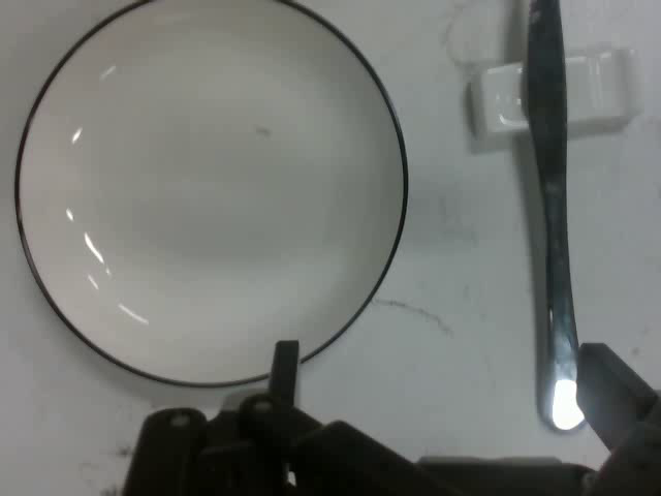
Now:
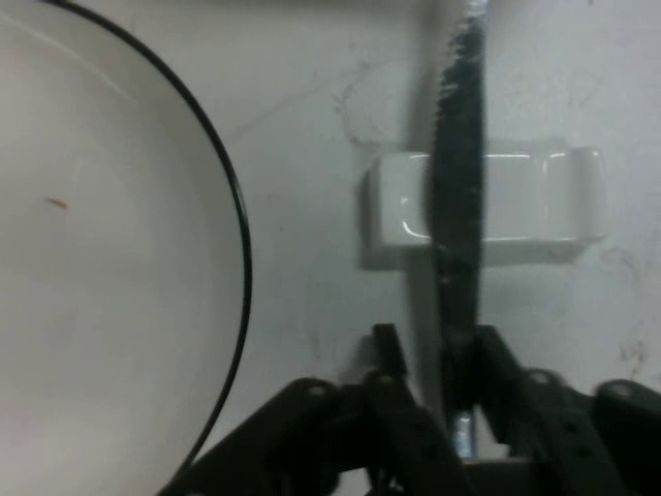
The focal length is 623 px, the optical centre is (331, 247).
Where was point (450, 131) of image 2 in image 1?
[528, 48]
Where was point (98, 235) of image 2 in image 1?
[292, 149]
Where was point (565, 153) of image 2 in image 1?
[611, 53]
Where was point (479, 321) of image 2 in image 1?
[557, 180]
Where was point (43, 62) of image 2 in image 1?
[241, 35]
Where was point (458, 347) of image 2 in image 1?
[545, 195]
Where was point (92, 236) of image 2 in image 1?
[288, 150]
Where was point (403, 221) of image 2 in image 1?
[500, 115]
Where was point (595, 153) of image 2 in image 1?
[632, 51]
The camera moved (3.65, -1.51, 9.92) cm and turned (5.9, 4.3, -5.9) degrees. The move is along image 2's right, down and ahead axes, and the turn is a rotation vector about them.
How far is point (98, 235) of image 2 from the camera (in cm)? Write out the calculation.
Match in image 1: (292, 149)
Lens distortion: small
Corrected for the turn = (292, 149) rotated by (-5.9, -4.3, 5.9) degrees = (252, 208)
Shift in x = 252 − 98 = 154 px
Pixels from centre = 252 − 331 = -79 px
Depth = (focal length × move right − pixels from centre × move ahead) ÷ shift = (623 × 3.65 − (-79) × 9.92) ÷ 154 = (2273.95 − (-783.68)) ÷ 154 = 3057.63 ÷ 154 = 19.9 cm
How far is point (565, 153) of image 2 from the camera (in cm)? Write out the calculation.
Match in image 1: (611, 53)
Lens distortion: small
Corrected for the turn = (611, 53) rotated by (-5.9, -4.3, 5.9) degrees = (565, 152)
Shift in y = 152 − 153 = -1 px, too small to triangulate
Estimated depth ≈ 19.4 cm
